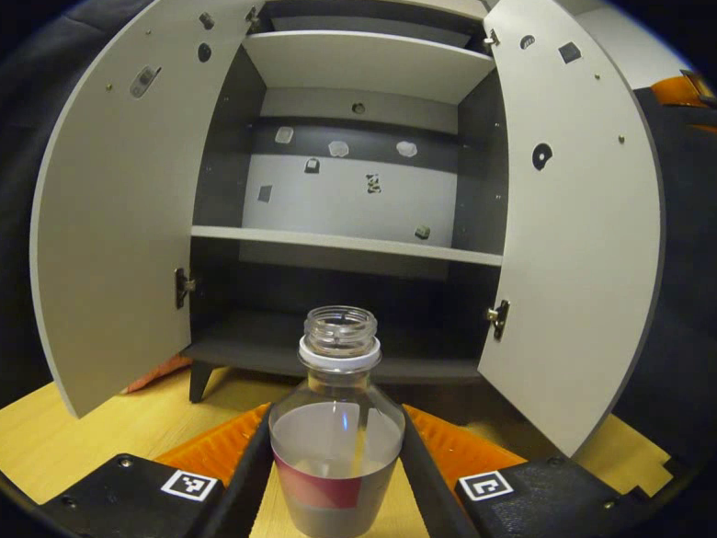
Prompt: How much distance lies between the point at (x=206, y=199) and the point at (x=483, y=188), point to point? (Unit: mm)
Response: 487mm.

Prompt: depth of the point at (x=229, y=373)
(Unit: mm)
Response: 493mm.

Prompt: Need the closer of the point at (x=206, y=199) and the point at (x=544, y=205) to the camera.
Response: The point at (x=544, y=205).

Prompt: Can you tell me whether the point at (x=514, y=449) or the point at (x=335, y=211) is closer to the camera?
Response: The point at (x=514, y=449).

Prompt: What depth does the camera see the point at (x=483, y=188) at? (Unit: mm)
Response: 487mm.

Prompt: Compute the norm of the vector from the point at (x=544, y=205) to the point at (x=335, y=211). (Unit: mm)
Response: 442mm.

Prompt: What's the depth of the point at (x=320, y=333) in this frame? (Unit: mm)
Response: 90mm.

